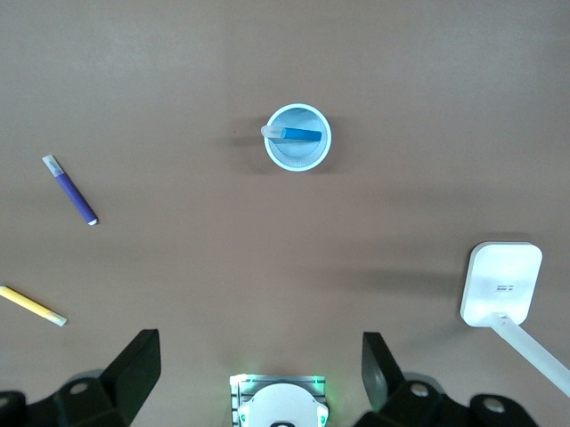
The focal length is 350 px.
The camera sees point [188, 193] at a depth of 23.2 inches.
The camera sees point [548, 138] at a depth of 21.8 inches.
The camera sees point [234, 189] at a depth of 23.1 inches.
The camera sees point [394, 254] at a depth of 24.4 inches.
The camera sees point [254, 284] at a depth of 25.3 inches.
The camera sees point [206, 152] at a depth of 22.4 inches.
